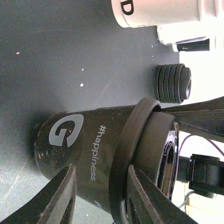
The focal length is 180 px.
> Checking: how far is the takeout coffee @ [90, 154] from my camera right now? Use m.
roughly 0.112 m
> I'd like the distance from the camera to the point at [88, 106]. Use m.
roughly 0.220 m
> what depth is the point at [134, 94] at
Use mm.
roughly 328 mm
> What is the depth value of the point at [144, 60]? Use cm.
roughly 36.2 cm
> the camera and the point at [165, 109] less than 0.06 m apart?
no
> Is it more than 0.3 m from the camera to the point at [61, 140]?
no
